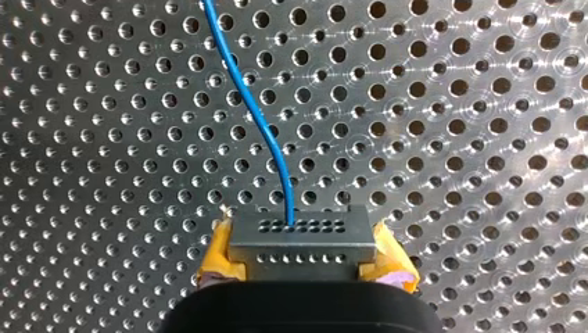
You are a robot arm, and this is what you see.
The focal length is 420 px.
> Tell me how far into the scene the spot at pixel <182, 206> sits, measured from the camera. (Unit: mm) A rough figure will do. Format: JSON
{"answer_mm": 267}
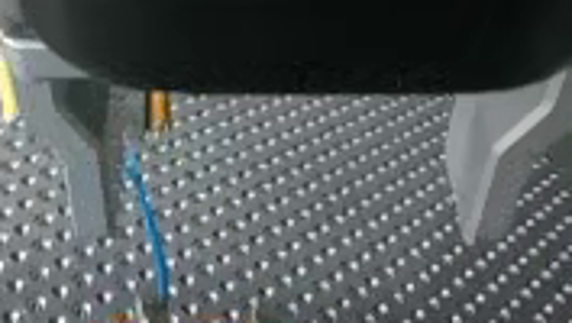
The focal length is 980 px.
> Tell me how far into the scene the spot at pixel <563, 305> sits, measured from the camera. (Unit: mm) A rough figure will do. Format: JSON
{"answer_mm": 546}
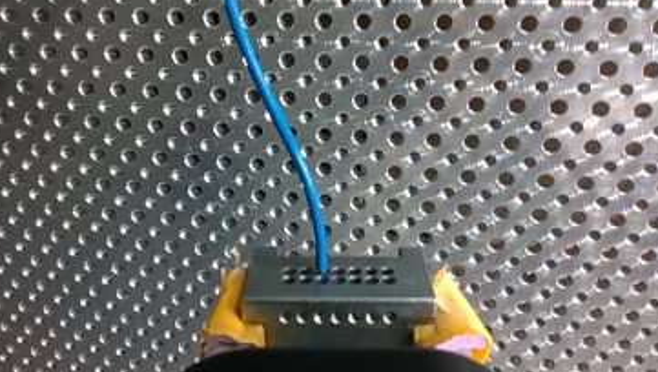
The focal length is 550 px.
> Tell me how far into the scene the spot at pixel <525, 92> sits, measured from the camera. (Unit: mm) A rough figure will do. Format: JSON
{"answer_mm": 281}
